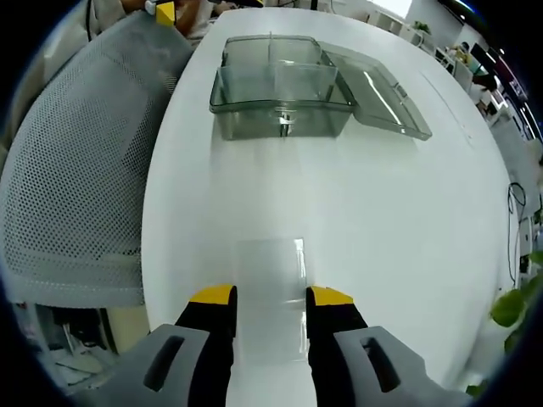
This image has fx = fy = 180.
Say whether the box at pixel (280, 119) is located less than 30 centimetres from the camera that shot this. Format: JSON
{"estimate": true}
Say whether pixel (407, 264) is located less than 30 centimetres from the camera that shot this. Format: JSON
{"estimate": true}
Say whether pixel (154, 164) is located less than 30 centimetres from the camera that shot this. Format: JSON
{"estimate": true}
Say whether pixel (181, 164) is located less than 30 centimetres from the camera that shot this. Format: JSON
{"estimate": true}
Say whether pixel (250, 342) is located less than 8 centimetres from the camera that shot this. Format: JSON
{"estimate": false}
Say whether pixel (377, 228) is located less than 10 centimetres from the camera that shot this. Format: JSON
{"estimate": false}
